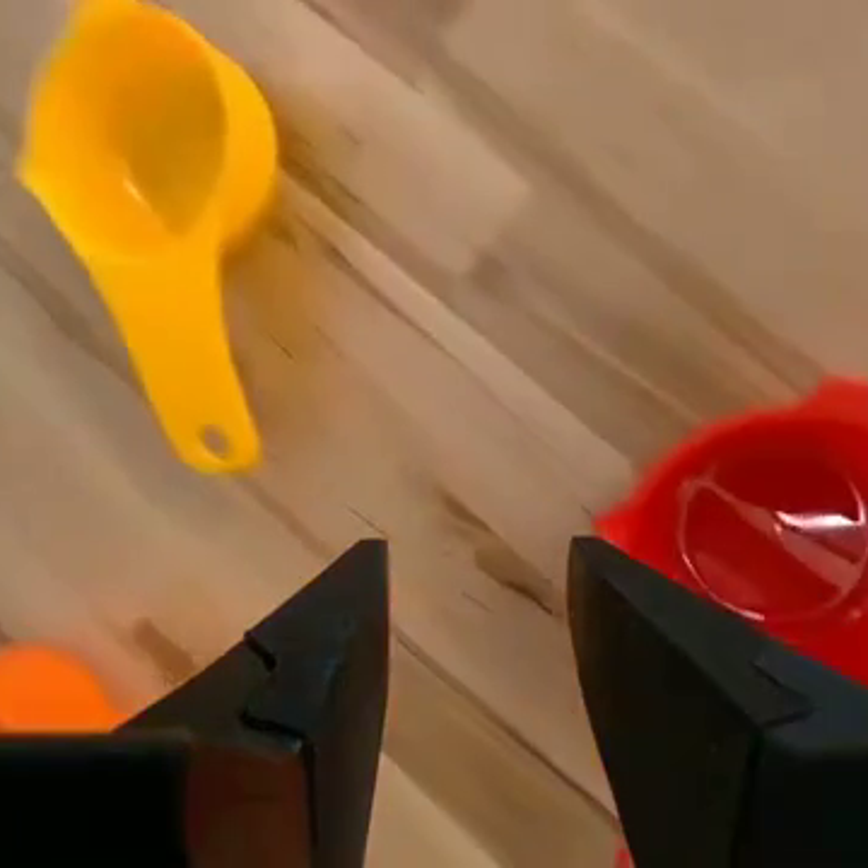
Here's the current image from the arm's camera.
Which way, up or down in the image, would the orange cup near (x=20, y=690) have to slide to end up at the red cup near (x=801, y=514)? up
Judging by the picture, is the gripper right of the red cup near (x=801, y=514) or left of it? left
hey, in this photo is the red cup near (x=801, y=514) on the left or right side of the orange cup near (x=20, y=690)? right
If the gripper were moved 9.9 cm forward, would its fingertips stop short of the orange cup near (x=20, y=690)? yes
